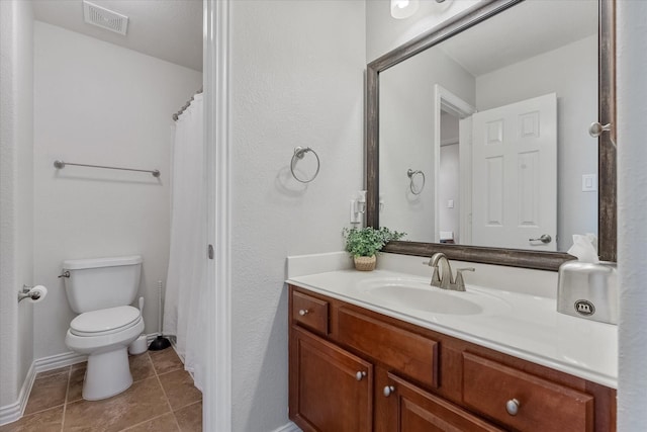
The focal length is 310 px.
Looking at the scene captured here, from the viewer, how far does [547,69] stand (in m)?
1.12

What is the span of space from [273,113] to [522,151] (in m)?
1.03

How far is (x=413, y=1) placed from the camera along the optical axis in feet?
4.73

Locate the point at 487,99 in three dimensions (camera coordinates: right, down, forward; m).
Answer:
(0.69, -0.49, 1.28)

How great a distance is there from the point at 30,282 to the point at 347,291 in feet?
6.76

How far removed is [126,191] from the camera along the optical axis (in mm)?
2336

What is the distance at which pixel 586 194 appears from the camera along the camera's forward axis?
1017 millimetres

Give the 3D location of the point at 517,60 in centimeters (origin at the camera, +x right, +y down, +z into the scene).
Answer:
(76, -61, 120)

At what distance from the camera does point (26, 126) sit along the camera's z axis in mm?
1815

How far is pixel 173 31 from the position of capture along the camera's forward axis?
2109 mm

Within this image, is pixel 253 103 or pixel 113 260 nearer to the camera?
pixel 253 103

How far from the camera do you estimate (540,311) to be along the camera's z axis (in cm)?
93

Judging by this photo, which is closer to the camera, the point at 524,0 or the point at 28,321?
the point at 524,0

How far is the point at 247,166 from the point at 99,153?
1.64m

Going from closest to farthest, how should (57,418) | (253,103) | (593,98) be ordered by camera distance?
1. (593,98)
2. (253,103)
3. (57,418)

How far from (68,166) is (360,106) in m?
2.03

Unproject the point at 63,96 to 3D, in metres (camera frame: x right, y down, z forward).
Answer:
(-1.79, -0.82, 2.10)

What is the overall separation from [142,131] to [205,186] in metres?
1.52

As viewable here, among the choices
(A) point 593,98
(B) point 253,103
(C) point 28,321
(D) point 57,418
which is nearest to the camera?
(A) point 593,98

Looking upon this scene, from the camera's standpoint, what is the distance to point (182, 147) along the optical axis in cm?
215

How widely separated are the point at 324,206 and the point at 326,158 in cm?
24

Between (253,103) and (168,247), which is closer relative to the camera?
(253,103)

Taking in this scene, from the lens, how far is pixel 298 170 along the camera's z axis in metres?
1.44
